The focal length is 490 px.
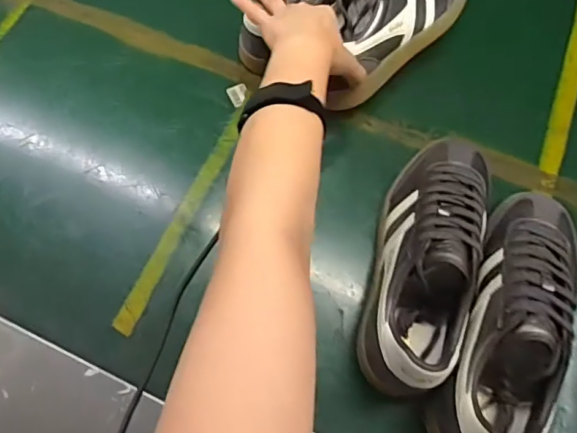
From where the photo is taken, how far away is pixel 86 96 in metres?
0.58

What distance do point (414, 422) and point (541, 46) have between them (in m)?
0.66

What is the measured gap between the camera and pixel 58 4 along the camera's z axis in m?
0.62

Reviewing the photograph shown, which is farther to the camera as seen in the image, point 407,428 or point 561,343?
point 407,428

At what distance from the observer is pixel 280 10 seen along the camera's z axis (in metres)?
0.51

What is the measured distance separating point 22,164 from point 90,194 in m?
0.09

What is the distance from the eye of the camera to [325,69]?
1.406 feet

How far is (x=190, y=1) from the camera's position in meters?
0.64

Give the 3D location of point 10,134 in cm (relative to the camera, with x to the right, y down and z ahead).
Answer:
(-33.3, -9.9, 54.3)

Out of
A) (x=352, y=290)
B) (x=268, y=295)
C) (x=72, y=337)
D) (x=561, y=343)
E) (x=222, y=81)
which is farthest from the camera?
(x=222, y=81)

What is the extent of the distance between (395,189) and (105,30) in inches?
16.41

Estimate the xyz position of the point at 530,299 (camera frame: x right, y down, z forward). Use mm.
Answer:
(198, 67, 440)

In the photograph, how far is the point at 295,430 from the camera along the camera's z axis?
0.25m

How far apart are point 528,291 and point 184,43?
0.47 meters

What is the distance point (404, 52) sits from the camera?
58.2 centimetres

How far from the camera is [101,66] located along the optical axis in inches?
23.11

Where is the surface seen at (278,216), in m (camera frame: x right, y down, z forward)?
(-0.008, -0.001, 0.301)

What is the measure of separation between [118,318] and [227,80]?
320 millimetres

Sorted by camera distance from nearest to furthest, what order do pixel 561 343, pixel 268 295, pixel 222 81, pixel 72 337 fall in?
pixel 268 295 → pixel 561 343 → pixel 72 337 → pixel 222 81

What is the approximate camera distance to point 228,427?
239mm

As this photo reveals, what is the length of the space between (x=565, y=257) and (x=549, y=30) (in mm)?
487

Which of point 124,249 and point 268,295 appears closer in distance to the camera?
point 268,295

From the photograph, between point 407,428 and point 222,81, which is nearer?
point 407,428
